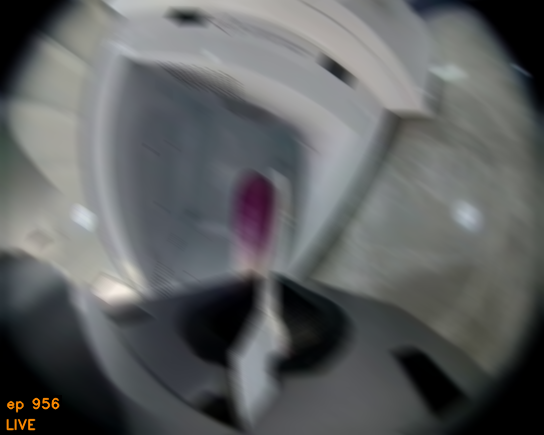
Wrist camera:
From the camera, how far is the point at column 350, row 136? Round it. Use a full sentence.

The distance from the camera to the point at column 350, row 136 is 8 cm.

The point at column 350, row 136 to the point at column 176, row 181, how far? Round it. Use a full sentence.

Going straight from the point at column 350, row 136 to the point at column 176, row 181 covers 30 cm.

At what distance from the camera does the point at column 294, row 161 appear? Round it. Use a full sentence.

Measured from the camera, the point at column 294, row 161 is 16 cm away.

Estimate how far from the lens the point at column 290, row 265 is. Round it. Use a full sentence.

Seen from the camera, the point at column 290, row 265 lies at a depth of 15 cm.

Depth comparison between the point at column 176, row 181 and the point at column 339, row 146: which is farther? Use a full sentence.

Out of the point at column 176, row 181 and the point at column 339, row 146, the one further from the camera is the point at column 176, row 181.

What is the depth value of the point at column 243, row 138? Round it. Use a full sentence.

The distance between the lens and the point at column 243, row 138 is 26 cm.

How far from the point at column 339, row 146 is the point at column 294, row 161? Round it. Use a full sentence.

The direct distance between the point at column 294, row 161 and the point at column 339, row 146 works out to 8 cm.

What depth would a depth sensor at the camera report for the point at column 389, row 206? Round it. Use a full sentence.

As far as I can tell, the point at column 389, row 206 is 9 cm from the camera.

